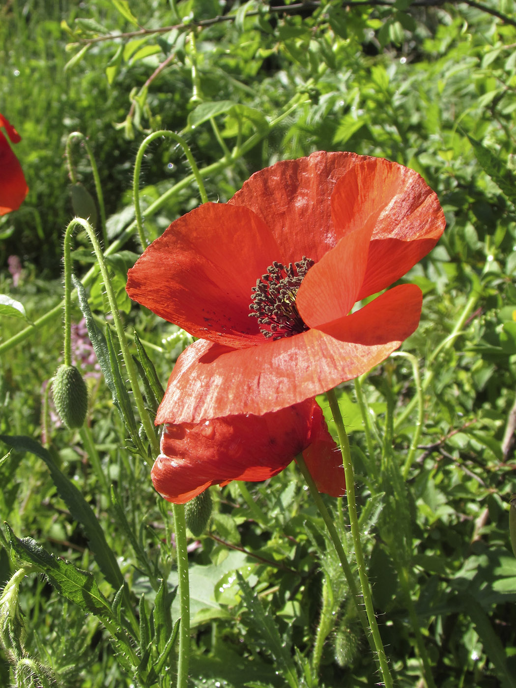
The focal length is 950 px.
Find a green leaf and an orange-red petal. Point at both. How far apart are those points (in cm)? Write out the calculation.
Green leaf: at (96, 340), depth ≈ 28.0 cm
Orange-red petal: at (272, 370), depth ≈ 22.1 cm
Offset in the image plane ≈ 5.1 cm
Depth offset = 28.0 - 22.1 = 5.9 cm
Straight-line distance = √(offset in the image plane² + depth offset²) = √(5.1² + 5.9²) = 7.8 cm
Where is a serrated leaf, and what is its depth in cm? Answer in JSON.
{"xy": [63, 576], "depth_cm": 25.8}
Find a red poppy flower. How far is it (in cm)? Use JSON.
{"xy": [289, 286], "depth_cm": 26.2}
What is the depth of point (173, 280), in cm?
25.0
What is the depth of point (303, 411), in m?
0.248
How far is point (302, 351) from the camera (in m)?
0.222
